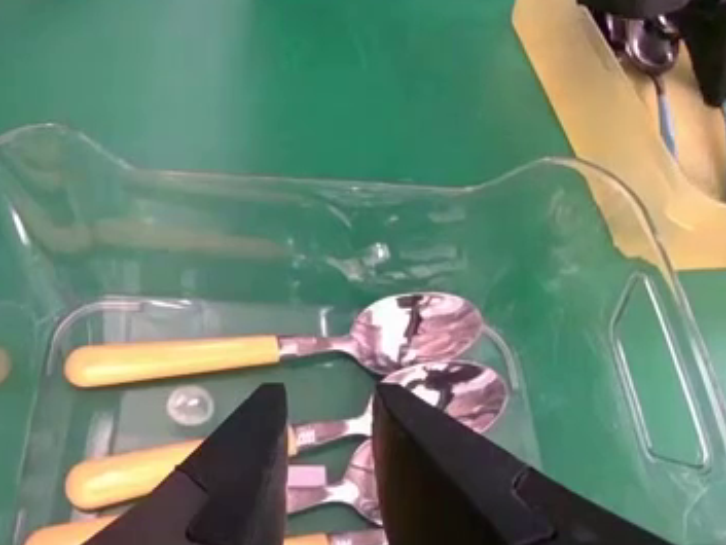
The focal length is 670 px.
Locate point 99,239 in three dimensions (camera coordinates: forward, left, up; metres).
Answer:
(0.293, 0.119, 0.015)

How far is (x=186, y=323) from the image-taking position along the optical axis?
31.8 cm

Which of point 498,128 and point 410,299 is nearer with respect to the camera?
point 410,299

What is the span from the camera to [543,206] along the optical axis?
0.30m

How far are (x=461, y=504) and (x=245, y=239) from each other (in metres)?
0.26

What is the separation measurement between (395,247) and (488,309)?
59mm

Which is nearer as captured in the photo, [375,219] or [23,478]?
[23,478]

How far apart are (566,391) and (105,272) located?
0.739 feet

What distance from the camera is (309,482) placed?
282mm

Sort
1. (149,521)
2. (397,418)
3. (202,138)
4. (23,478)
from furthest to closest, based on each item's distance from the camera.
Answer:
(202,138)
(23,478)
(397,418)
(149,521)

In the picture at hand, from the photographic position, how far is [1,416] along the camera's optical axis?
25.7cm

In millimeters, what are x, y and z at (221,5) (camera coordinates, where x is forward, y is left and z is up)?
(470, 101, 188)

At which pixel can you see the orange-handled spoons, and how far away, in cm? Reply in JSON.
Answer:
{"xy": [202, 358], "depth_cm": 29.8}

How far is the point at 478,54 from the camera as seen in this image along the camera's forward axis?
489mm

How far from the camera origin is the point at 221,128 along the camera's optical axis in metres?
0.40

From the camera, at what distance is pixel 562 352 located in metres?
0.33

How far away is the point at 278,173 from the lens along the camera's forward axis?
1.275ft

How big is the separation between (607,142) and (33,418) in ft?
1.13
